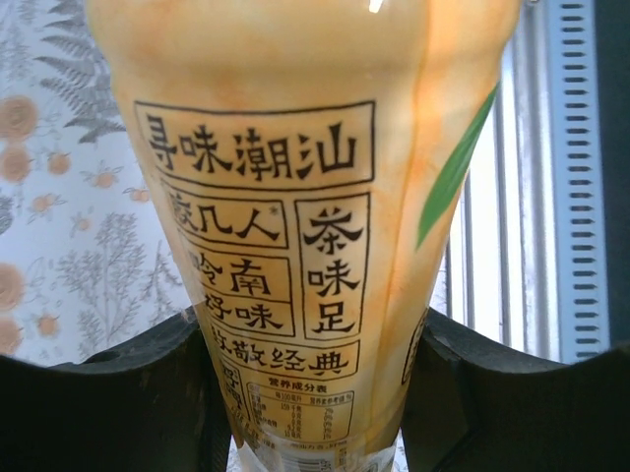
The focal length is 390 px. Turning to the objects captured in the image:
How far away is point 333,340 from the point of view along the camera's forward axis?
7.1 cm

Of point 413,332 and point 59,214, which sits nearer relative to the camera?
point 413,332

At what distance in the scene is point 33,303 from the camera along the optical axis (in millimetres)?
324

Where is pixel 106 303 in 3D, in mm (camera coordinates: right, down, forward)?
(-173, 56, 323)

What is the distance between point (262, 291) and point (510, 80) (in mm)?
350

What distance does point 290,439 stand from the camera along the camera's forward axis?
83 millimetres

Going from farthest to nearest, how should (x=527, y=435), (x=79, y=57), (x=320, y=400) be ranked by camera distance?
(x=79, y=57), (x=320, y=400), (x=527, y=435)

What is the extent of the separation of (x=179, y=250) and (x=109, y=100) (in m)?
0.33

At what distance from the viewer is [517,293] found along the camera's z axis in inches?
12.55

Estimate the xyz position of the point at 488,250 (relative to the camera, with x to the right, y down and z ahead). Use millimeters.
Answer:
(148, 11, 321)

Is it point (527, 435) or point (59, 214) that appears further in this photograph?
point (59, 214)

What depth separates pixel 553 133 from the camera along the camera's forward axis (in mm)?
325

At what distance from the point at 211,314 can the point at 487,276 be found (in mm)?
297

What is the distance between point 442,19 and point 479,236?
0.30 m

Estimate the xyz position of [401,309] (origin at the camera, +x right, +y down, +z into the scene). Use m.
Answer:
(0.017, 0.014, 0.075)

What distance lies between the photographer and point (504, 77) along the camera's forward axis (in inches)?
12.95

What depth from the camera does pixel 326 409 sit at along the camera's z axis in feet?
0.26

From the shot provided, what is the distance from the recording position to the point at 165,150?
55 mm

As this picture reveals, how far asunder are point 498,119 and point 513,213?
82 millimetres

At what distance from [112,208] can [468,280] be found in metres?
0.31

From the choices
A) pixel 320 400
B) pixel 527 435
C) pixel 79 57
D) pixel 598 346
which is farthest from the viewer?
pixel 79 57

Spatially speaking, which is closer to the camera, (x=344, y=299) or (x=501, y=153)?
(x=344, y=299)

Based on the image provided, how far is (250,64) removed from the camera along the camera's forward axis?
45 mm
